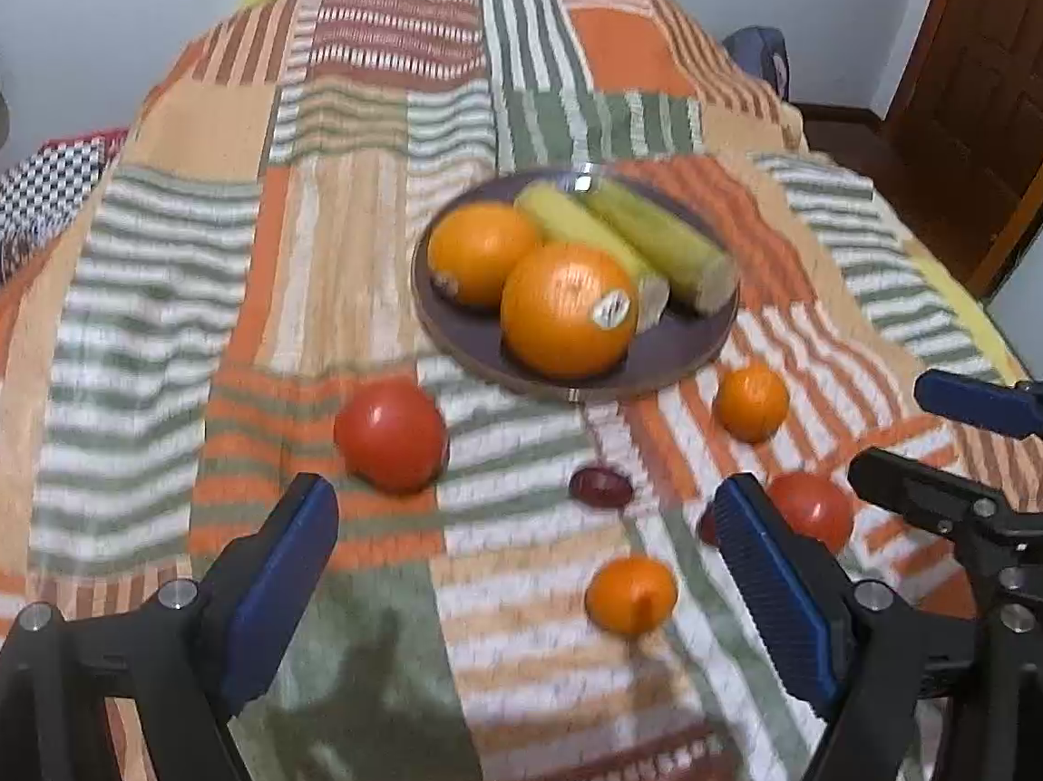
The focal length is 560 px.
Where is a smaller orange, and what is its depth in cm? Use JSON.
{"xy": [634, 592], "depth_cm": 18.5}
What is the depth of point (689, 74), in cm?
55.2
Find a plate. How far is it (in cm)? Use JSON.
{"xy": [685, 338], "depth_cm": 30.1}
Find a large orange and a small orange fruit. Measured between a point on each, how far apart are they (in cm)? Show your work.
Large orange: at (569, 301), depth ≈ 25.1 cm
Small orange fruit: at (478, 239), depth ≈ 28.7 cm
Gap across the image ≈ 5.6 cm
Depth gap = 28.7 − 25.1 = 3.6 cm
Straight-line distance = √(gap across the image² + depth gap²) = √(5.6² + 3.6²) = 6.7 cm
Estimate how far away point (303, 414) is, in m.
0.267
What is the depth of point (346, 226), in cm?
34.2
